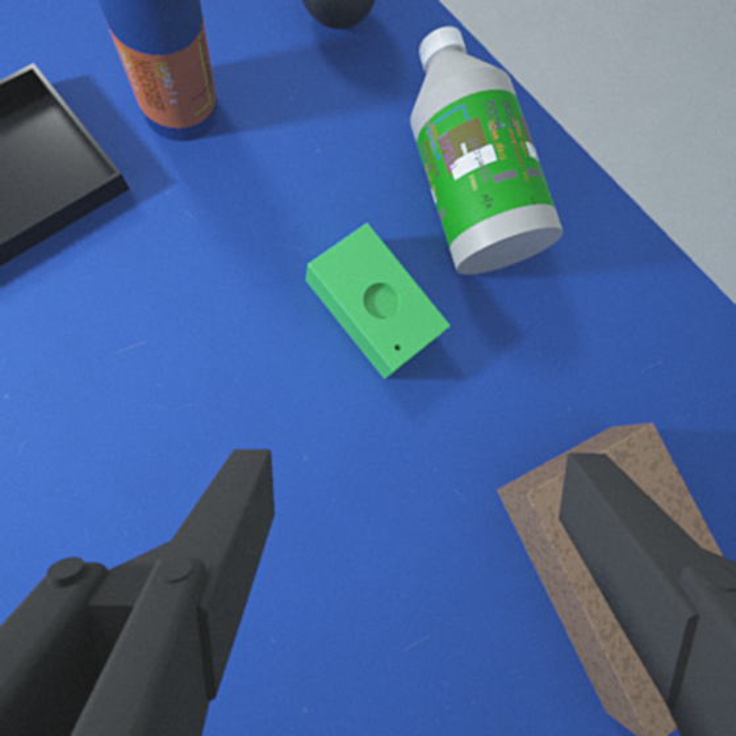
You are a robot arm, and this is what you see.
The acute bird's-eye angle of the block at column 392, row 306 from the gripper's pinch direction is 50 deg.
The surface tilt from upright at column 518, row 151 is 77 deg.
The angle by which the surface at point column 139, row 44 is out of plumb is 0 deg.
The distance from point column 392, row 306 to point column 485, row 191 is 8.9 cm.
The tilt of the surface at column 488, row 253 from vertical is 0 deg.
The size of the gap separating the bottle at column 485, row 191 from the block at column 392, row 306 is 3.0 cm.
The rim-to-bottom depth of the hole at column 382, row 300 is 0.4 cm.
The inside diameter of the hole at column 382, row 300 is 2.4 cm.
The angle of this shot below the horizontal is 76 deg.
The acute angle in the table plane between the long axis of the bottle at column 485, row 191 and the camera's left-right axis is 74 deg.
